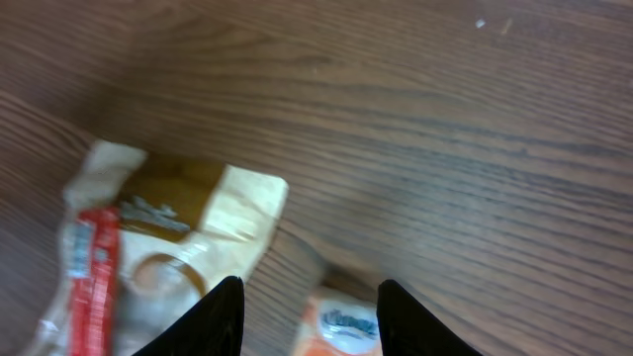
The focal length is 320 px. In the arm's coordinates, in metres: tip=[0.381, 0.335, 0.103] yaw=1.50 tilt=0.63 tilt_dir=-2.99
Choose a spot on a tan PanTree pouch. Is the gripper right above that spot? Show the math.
Tan PanTree pouch: at (201, 207)
Where the gripper would land: (341, 263)
Offset right in the picture ≈ -0.090 m
Offset up in the picture ≈ 0.035 m
Picture right, in the arm's axes = (cos(yaw), sin(yaw)) = (cos(1.50), sin(1.50)) = (0.071, 0.997)
Picture up, in the arm's axes = (-sin(yaw), cos(yaw)) = (-0.997, 0.071)
Move = offset right × picture right + offset up × picture up = -0.090 × (0.071, 0.997) + 0.035 × (-0.997, 0.071) = (-0.041, -0.087) m
New position = tip + move = (0.381, 0.335) + (-0.041, -0.087) = (0.340, 0.248) m
Distance to move = √((-0.041)² + (-0.087)²) = 0.096 m
Lined up (within 0.02 m)? 0.096 ≥ 0.02, so no
